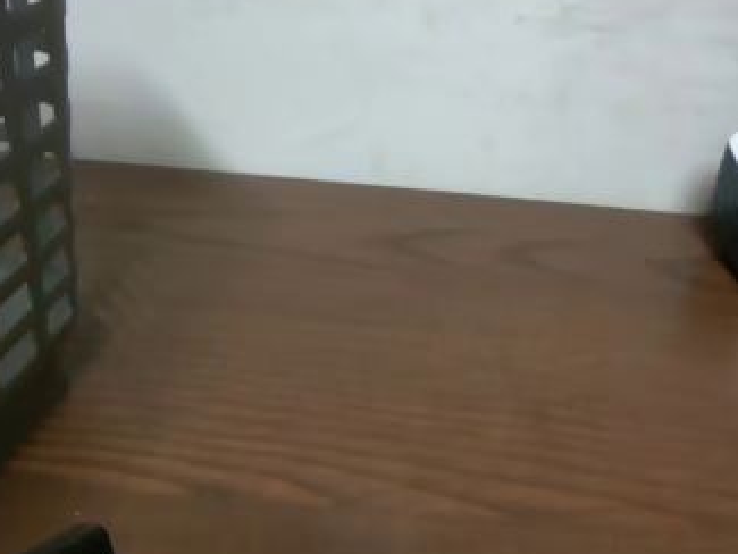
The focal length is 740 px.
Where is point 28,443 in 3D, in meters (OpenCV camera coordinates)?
(-0.152, 0.076, 0.353)

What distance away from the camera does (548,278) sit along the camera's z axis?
49.9 cm

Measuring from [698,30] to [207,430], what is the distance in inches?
17.30

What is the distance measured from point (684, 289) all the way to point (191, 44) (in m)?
0.402

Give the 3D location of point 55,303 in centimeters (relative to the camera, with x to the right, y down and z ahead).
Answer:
(-13.5, 1.2, 34.2)

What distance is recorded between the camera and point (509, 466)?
0.341m

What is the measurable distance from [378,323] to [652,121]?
0.948 ft

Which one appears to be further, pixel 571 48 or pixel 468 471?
pixel 571 48

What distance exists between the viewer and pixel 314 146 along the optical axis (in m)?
0.606

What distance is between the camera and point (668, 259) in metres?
0.529

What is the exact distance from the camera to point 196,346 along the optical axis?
0.421 meters

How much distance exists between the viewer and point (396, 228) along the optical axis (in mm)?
557

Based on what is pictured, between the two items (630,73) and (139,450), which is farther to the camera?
(630,73)

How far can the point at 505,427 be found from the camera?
14.36 inches

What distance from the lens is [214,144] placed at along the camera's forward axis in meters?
0.617

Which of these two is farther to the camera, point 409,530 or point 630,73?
point 630,73

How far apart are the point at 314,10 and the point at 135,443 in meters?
0.342

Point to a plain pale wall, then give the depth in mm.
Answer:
[487, 35], 544 mm
